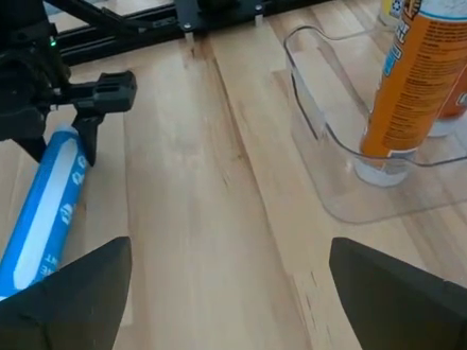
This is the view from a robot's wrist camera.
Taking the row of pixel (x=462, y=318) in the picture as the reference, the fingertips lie above it.
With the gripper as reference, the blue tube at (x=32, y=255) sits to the left.
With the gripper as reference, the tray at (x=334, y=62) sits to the right.
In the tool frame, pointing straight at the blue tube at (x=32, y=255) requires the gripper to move down.
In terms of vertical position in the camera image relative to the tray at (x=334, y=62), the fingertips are further down.
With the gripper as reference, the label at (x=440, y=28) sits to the right.
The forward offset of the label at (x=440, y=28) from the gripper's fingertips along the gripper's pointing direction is 12.9cm.
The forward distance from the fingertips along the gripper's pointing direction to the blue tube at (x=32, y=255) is 15.7cm.
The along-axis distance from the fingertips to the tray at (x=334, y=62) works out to 38.0cm.
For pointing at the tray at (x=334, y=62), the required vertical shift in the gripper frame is up.
